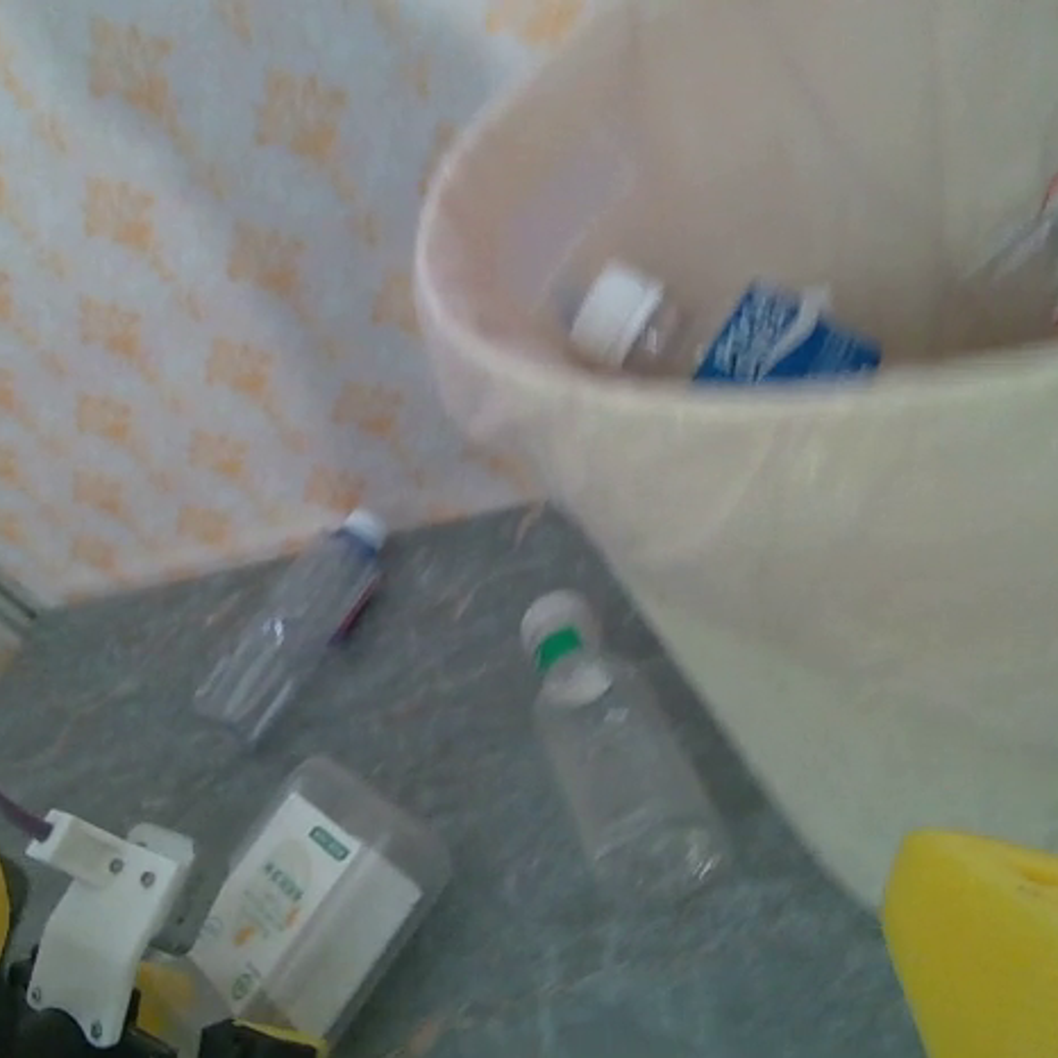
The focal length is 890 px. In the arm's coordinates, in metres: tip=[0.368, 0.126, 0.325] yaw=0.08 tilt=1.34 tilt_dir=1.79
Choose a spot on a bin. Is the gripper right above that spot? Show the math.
Bin: at (897, 568)
Where the gripper would land: below the image
Gap right in the image ≈ 0.059 m
Gap up in the image ≈ 0.060 m
Image right, in the arm's axes = (cos(yaw), sin(yaw)) = (cos(0.08), sin(0.08)) = (0.997, 0.080)
Image up, in the arm's axes = (-sin(yaw), cos(yaw)) = (-0.080, 0.997)
Move = gap right × image right + gap up × image up = 0.059 × (0.997, 0.080) + 0.060 × (-0.080, 0.997) = (0.054, 0.065) m
Target = tip + move = (0.368, 0.126) + (0.054, 0.065) = (0.422, 0.191) m
Distance to move = √(0.054² + 0.065²) = 0.085 m
Lined up (within 0.02 m)? 0.085 ≥ 0.02, so no
